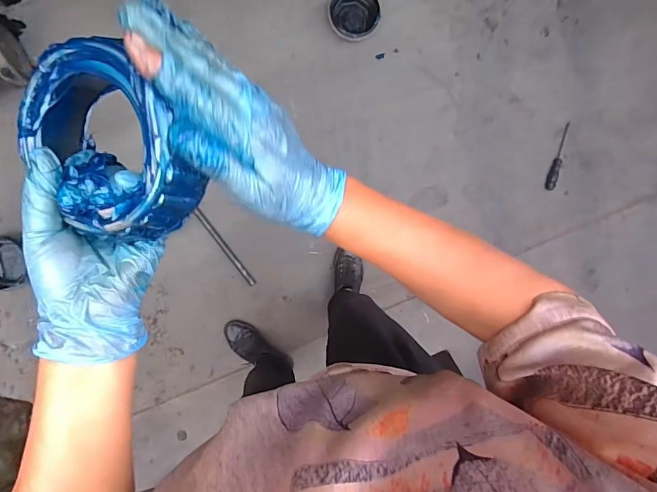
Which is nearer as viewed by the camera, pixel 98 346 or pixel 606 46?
pixel 98 346

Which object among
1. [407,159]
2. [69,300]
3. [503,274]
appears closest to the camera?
[69,300]

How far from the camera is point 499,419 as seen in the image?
251mm

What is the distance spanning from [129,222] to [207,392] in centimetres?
119.9

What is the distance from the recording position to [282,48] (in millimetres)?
1368

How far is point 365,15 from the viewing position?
132.5 centimetres

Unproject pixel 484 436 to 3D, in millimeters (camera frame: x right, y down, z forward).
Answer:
(90, 110, 238)

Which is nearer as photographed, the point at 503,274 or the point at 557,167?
the point at 503,274

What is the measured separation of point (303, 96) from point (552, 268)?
3.362ft

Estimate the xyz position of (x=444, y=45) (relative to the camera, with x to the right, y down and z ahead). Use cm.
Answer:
(38.7, -66.9, 137.8)

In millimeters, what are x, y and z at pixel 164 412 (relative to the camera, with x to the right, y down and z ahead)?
(-533, 542, 1339)

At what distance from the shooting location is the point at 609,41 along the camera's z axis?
1.42 metres

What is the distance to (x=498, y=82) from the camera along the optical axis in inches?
56.48

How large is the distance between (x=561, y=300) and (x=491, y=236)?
3.829ft

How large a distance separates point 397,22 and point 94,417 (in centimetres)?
141.4

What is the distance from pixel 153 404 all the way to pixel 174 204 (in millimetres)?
1281

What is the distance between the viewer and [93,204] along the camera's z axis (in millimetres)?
280

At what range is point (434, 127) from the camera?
1376mm

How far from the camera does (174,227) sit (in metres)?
0.30

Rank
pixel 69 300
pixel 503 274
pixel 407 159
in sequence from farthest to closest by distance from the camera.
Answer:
pixel 407 159 > pixel 503 274 > pixel 69 300

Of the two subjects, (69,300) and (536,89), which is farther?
(536,89)

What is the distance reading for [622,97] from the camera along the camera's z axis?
4.535 ft

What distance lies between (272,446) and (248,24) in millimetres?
1418
